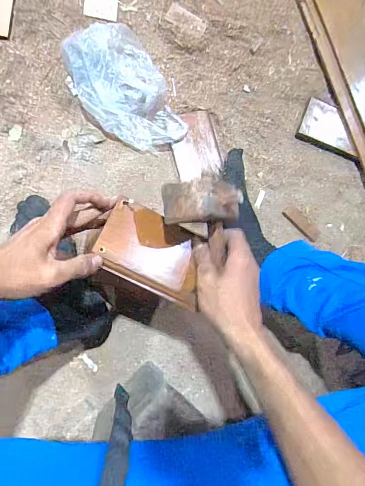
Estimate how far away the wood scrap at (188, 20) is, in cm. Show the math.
Opposite edges: (167, 11), (204, 35)
Real size ≈ 8.1 cm
Apparent size = √((204 − 167)² + (35 − 11)²) = 44 px
Focal length ≈ 360 px
Distance = focal length × real size / apparent size = 360 × 8.1 / 44 = 66.3 cm
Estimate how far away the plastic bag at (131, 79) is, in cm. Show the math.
Opposite edges: (80, 30), (161, 147)
Real size ≈ 23.5 cm
Apparent size = √((161 − 80)² + (147 − 30)²) = 142 px
Distance = focal length × real size / apparent size = 360 × 23.5 / 142 = 59.6 cm
